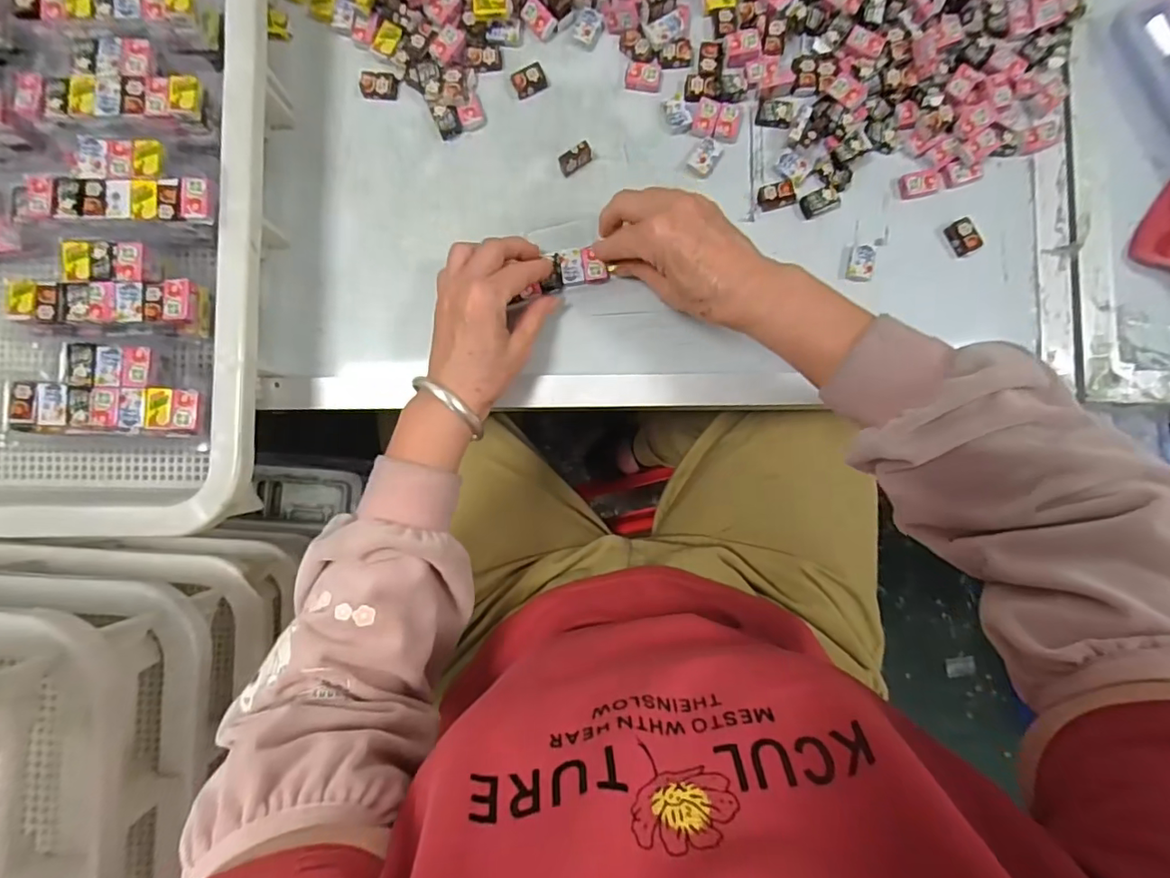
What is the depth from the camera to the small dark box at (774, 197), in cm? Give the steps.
Edges: (756, 201), (795, 190)
Real span parallel to the image plane ≈ 3.1 cm
Span in the image = √((795 - 756)² + (201 - 190)²) = 41 px
Focal length ≈ 530 px
Distance = focal length · real span / span in the image = 530 · 3.1 / 41 = 40.1 cm
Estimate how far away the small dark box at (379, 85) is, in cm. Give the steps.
Edges: (358, 85), (400, 85)
Real span parallel to the image plane ≈ 3.2 cm
Span in the image = 400 - 358 = 42 px
Distance = focal length · real span / span in the image = 530 · 3.2 / 42 = 40.4 cm
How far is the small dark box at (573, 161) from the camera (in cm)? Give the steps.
Edges: (559, 169), (591, 148)
Real span parallel to the image plane ≈ 2.9 cm
Span in the image = √((591 - 559)² + (169 - 148)²) = 38 px
Distance = focal length · real span / span in the image = 530 · 2.9 / 38 = 40.4 cm
